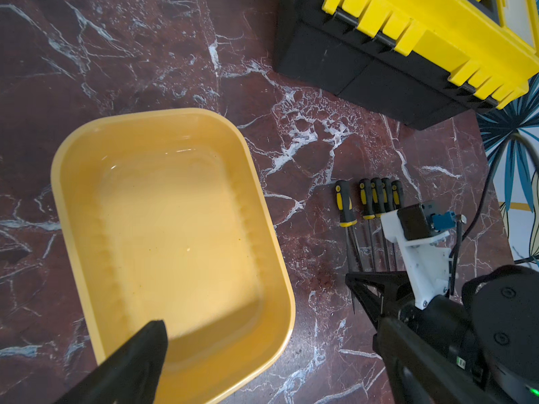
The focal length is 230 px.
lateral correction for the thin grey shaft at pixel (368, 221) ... right
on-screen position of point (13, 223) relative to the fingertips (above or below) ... above
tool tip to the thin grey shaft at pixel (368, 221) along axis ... 26 centimeters
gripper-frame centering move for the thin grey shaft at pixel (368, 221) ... right by 16 centimeters, down by 11 centimeters
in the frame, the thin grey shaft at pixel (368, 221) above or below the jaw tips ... above
